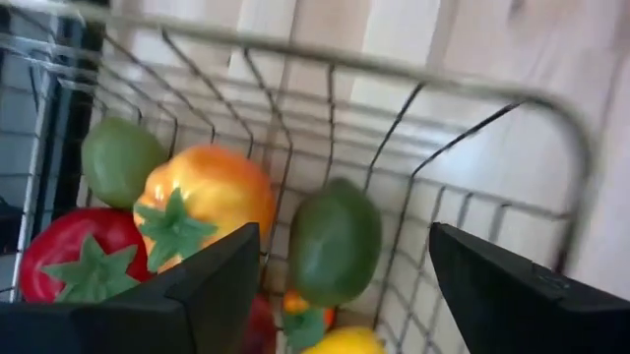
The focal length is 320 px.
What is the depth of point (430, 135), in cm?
21.4
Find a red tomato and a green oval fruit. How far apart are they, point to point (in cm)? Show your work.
Red tomato: at (266, 324), depth ~ 18.8 cm
Green oval fruit: at (123, 152), depth ~ 19.1 cm
Offset across the image ~ 13.4 cm
Depth offset = 19.1 - 18.8 = 0.3 cm
Straight-line distance = sqrt(offset across the image**2 + depth offset**2) = sqrt(13.4**2 + 0.3**2) = 13.4 cm
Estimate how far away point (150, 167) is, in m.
0.198
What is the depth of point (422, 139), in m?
0.215
